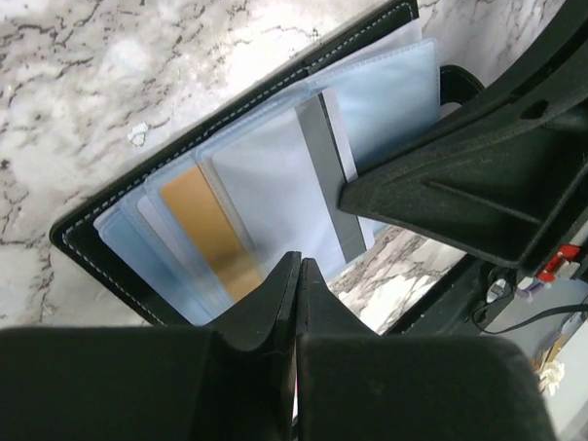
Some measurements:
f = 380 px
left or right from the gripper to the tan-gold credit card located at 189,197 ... left
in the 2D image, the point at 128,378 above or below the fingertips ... below
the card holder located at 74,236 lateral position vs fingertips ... left by 69 mm
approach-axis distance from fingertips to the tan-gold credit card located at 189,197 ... 8 mm
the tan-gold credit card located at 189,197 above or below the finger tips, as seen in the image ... above
